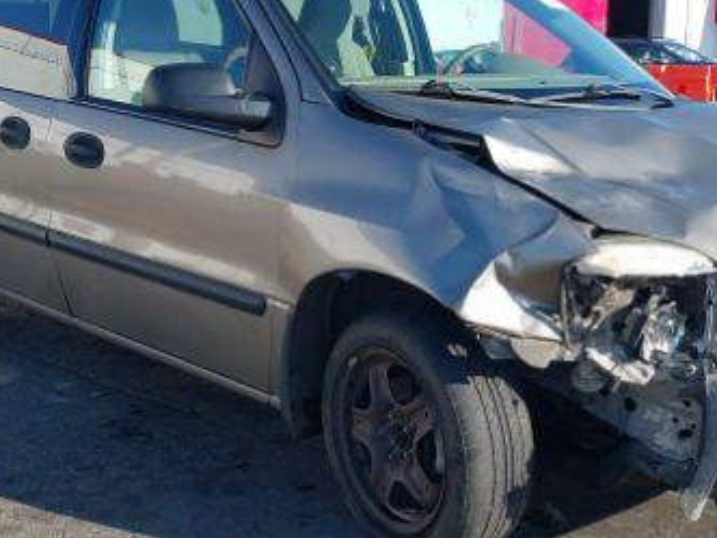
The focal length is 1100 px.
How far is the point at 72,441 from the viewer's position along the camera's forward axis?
13.5 ft

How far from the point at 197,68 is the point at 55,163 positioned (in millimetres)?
1074

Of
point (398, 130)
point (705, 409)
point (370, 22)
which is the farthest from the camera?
point (370, 22)

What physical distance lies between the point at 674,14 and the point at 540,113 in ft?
101

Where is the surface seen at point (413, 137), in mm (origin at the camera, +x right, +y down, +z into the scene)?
(154, -368, 3063)

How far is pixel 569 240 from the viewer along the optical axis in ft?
8.82

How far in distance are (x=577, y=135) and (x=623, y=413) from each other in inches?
32.7

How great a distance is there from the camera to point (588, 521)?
3.47 meters

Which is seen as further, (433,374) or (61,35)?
(61,35)

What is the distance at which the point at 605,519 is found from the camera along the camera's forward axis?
11.4ft

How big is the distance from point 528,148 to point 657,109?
925mm

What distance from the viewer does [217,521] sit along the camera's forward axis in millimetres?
3498

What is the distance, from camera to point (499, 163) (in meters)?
2.88

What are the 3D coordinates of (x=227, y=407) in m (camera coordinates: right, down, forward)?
(-0.53, 0.56, 4.47)

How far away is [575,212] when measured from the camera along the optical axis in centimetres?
277

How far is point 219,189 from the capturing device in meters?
3.47

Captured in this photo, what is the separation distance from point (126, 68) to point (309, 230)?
1160 millimetres

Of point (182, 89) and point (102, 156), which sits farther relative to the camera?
point (102, 156)

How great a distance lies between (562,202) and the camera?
110 inches

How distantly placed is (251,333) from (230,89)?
76 cm

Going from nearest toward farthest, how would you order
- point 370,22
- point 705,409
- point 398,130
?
point 705,409 → point 398,130 → point 370,22

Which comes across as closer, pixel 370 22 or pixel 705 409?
pixel 705 409

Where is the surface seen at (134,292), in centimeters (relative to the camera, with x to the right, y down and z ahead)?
(-78, 8, 388)
